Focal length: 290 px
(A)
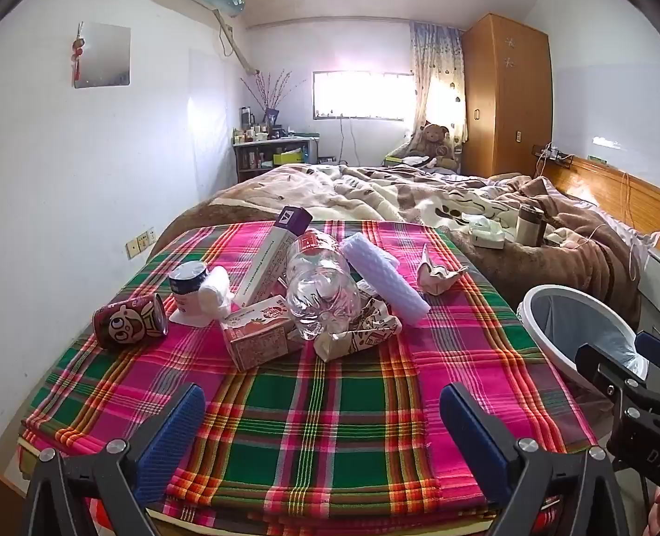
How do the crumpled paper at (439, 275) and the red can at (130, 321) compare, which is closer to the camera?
the red can
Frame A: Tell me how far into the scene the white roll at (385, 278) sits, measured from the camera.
284 millimetres
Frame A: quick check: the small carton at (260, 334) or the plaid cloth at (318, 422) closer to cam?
the plaid cloth
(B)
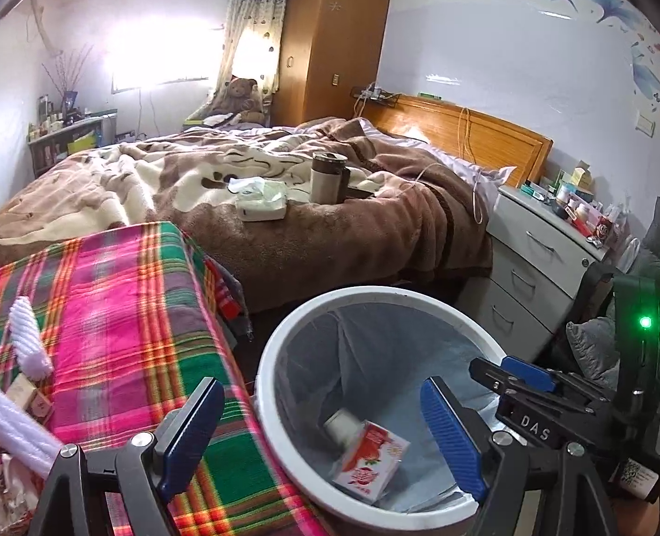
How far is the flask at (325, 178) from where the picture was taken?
657 millimetres
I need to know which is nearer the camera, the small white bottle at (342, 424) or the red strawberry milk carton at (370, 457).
the red strawberry milk carton
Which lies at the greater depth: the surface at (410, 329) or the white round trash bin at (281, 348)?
the surface at (410, 329)
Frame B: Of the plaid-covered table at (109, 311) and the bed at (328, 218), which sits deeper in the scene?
the bed
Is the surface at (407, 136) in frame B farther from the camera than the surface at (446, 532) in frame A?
yes
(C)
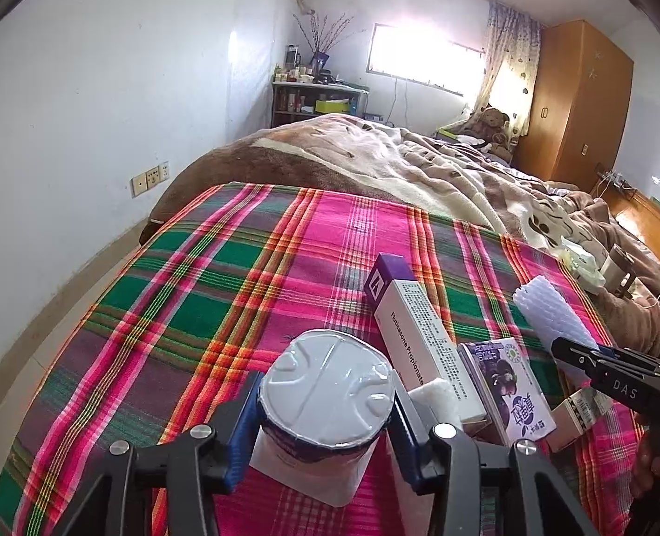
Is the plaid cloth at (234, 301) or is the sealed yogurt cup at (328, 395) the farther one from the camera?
the plaid cloth
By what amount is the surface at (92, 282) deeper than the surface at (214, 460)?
790 millimetres
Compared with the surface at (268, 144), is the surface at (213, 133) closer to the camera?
no
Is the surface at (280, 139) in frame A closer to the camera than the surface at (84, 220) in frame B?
no
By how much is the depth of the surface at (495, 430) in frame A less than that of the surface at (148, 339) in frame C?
92 millimetres
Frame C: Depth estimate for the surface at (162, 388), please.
135 millimetres
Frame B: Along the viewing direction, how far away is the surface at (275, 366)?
203 millimetres
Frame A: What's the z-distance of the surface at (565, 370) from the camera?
221 millimetres
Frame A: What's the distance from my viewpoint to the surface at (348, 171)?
1485 millimetres
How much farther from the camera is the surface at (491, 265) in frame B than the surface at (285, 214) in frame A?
499 millimetres
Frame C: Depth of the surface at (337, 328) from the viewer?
193 millimetres
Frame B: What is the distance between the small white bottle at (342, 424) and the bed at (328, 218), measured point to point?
421 millimetres
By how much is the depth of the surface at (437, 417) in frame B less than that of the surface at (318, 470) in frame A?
62 millimetres
